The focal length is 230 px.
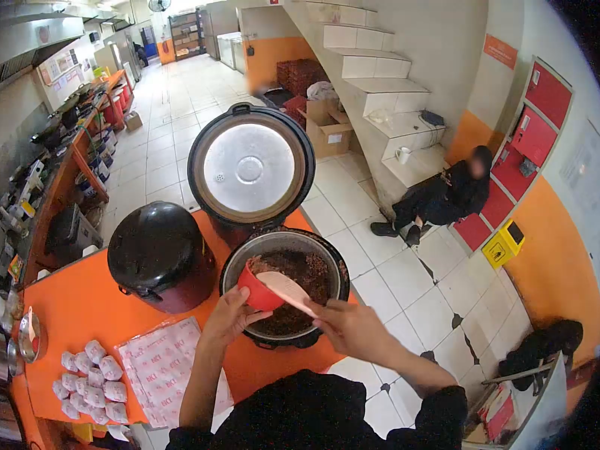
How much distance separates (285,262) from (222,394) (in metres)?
0.387

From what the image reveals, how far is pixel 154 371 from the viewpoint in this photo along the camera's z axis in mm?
453

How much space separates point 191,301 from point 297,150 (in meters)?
0.449

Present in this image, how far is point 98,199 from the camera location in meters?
1.647

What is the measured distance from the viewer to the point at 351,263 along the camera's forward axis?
1604 millimetres

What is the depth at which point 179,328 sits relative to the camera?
54.7 centimetres

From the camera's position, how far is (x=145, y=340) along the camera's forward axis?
0.497 m

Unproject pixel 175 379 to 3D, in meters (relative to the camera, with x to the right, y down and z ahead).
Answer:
(-0.323, 0.428, 0.456)

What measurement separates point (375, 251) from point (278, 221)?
1.302m

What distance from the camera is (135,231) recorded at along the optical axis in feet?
1.511

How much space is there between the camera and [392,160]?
66.42 inches

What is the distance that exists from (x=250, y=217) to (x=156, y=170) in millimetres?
2337

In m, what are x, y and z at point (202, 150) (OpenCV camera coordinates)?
(-0.189, -0.147, 0.407)

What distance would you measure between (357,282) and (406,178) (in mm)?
896

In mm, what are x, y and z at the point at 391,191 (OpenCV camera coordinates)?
(735, -264, 1737)

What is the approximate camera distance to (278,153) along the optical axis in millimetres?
469

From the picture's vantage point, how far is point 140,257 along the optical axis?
43.7 cm
